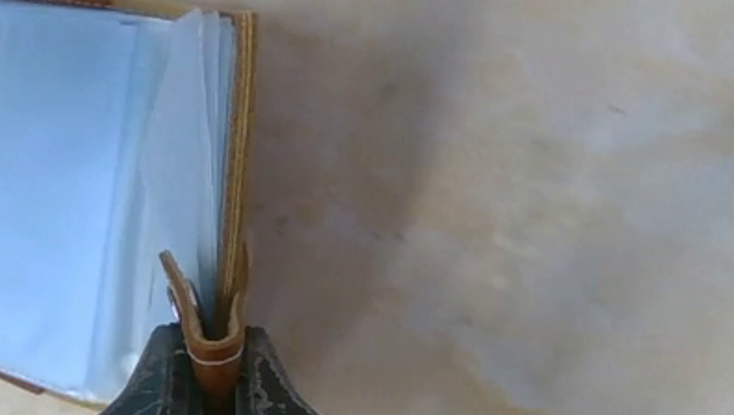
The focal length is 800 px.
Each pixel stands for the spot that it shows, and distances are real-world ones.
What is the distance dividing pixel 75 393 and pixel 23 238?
1.69 inches

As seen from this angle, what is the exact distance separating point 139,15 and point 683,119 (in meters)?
0.124

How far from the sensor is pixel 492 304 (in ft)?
0.560

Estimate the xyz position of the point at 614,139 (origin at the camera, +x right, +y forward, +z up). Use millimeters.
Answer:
(47, 164, 13)

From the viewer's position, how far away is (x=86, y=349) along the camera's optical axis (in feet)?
0.633

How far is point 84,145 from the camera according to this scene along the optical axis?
195 millimetres

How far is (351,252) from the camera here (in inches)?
7.12

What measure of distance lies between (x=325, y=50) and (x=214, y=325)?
7.9cm

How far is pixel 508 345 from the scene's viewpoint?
16.9 centimetres

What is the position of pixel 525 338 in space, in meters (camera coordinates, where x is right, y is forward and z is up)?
(0.031, 0.168, -0.027)

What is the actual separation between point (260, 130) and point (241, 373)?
0.276ft

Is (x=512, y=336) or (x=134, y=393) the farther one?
(x=512, y=336)

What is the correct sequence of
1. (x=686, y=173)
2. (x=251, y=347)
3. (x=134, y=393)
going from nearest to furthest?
(x=134, y=393), (x=251, y=347), (x=686, y=173)

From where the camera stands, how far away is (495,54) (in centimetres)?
17.1

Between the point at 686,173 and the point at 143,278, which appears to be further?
the point at 143,278

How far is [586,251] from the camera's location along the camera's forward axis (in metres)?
0.165

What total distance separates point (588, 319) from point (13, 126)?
0.481 feet

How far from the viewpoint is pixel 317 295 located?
7.22 inches

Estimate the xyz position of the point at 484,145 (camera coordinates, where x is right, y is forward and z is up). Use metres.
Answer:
(0.023, 0.172, 0.013)

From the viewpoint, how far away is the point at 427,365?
175mm

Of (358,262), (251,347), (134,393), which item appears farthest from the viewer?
(358,262)

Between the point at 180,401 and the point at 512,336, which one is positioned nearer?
the point at 180,401

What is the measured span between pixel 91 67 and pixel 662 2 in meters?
0.127
